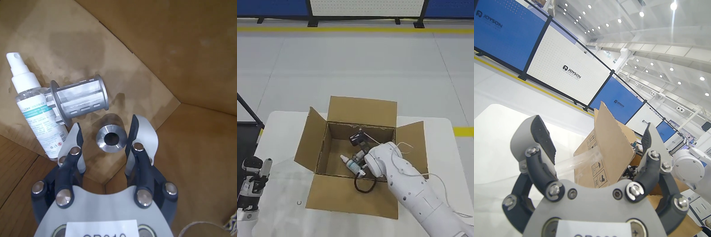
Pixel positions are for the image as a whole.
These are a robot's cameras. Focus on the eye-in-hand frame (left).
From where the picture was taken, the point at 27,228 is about 9.7 centimeters away.
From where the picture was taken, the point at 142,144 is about 8.8 centimeters away.
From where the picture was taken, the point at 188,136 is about 16.1 centimeters away.
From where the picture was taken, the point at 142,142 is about 9.3 centimeters away.
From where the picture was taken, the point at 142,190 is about 6.4 centimeters away.
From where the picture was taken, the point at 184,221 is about 10.7 centimeters away.
